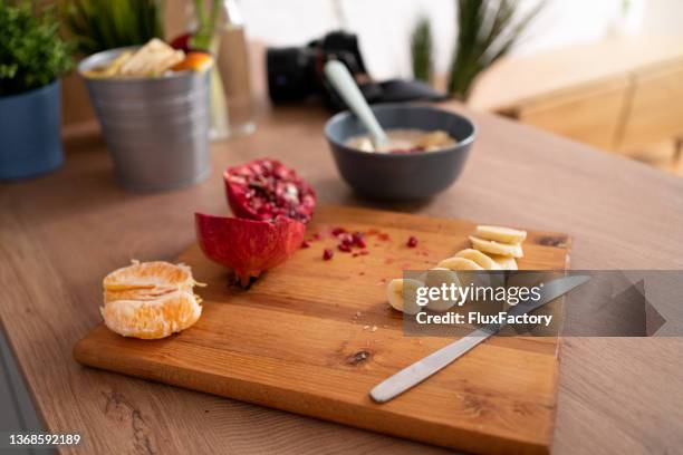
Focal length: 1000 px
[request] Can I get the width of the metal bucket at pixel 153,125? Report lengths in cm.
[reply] 12.5cm
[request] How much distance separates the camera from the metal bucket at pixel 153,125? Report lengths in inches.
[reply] 40.3in
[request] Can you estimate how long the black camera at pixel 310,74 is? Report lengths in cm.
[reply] 23.3cm
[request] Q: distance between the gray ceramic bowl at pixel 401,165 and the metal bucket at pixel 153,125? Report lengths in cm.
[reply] 25.9cm
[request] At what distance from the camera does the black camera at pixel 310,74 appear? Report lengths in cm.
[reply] 131.9cm
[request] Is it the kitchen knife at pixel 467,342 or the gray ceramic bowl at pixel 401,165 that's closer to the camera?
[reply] the kitchen knife
